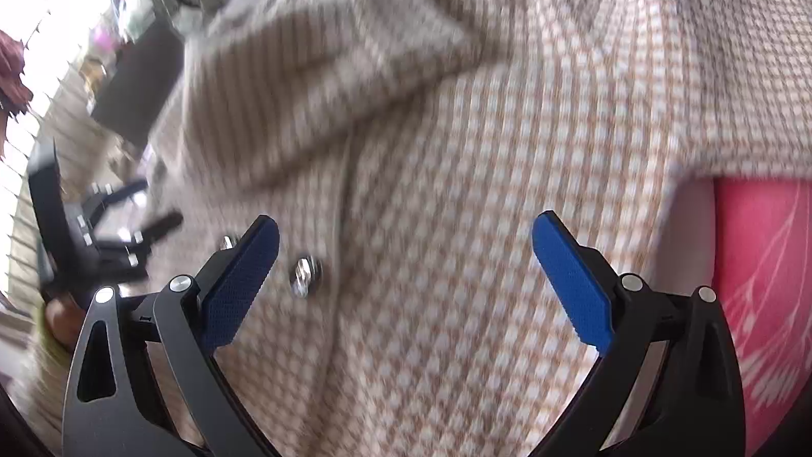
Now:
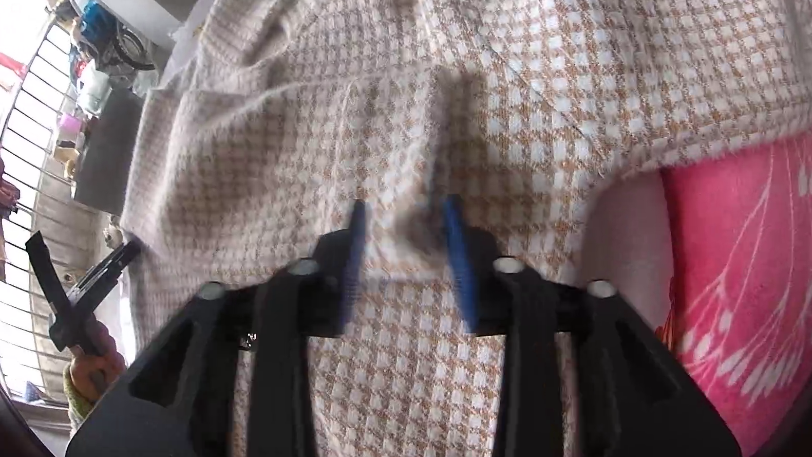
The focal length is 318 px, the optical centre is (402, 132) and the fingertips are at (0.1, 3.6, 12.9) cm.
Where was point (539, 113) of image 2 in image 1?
[641, 107]
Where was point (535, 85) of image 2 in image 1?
[638, 85]
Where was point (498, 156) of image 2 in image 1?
[604, 134]
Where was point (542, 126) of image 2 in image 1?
[643, 117]
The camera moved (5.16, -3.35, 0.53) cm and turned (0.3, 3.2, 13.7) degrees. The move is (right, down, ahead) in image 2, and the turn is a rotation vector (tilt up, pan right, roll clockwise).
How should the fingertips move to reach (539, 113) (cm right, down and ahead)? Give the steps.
Match in image 1: (641, 107)
Lens distortion: too large to triangulate
Depth by eye ≈ 13.7 cm
Right of the camera ≈ 6.3 cm
Down from the camera ≈ -0.9 cm
Offset = (right, down, depth) - fingertips = (6.3, -0.9, 13.7) - (0.1, 3.6, 12.9) = (6.2, -4.5, 0.8) cm
Would closing now pinch that exact spot? no
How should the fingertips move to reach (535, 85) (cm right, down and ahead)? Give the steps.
Match in image 1: (638, 85)
Lens distortion: too large to triangulate
Depth by eye ≈ 14.4 cm
Right of the camera ≈ 6.5 cm
Down from the camera ≈ -2.3 cm
Offset = (right, down, depth) - fingertips = (6.5, -2.3, 14.4) - (0.1, 3.6, 12.9) = (6.4, -5.9, 1.5) cm
Would closing now pinch that exact spot? no
